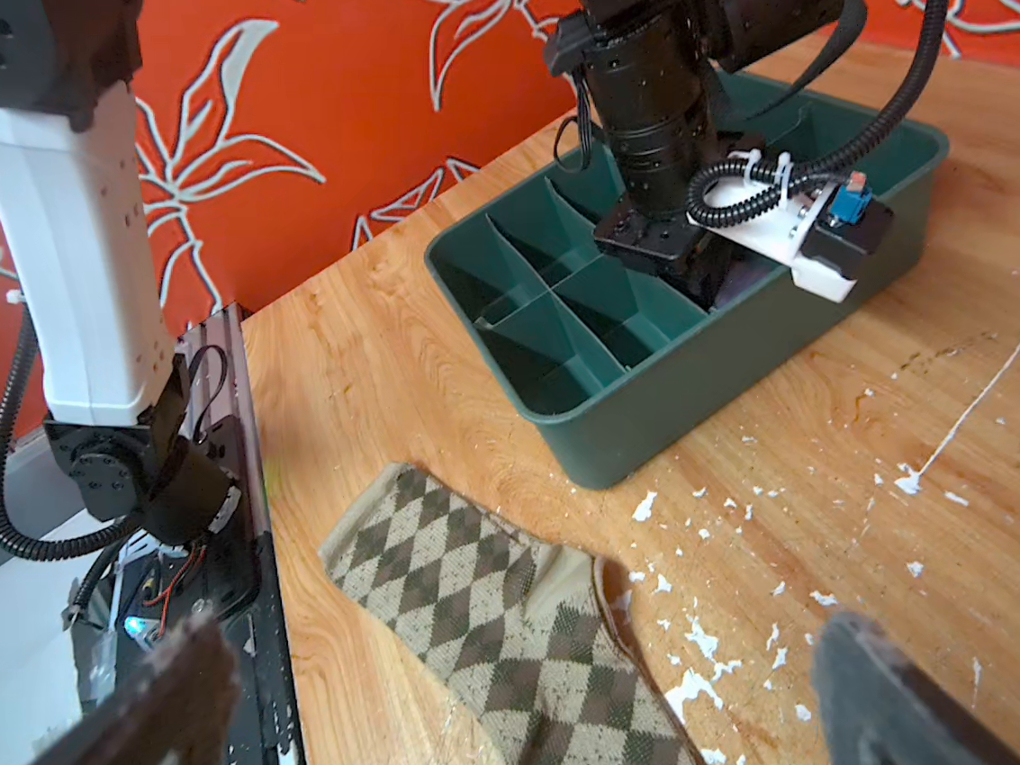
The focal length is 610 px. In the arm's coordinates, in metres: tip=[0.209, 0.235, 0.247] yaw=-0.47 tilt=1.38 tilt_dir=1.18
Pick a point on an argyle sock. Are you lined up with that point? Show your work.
Argyle sock: pixel (487, 598)
Spot straight below the gripper: below the image
Error right in the image ≈ -0.104 m
Error up in the image ≈ 0.128 m
Image right, in the arm's axes = (cos(yaw), sin(yaw)) = (cos(-0.47), sin(-0.47)) = (0.892, -0.453)
Image up, in the arm's axes = (-sin(yaw), cos(yaw)) = (0.453, 0.892)
Move = error right × image right + error up × image up = -0.104 × (0.892, -0.453) + 0.128 × (0.453, 0.892) = (-0.035, 0.161) m
Goal = tip + move = (0.209, 0.235) + (-0.035, 0.161) = (0.174, 0.396) m
Length of the move = √((-0.035)² + 0.161²) = 0.165 m
Lined up (within 0.02 m)? 0.165 ≥ 0.02, so no
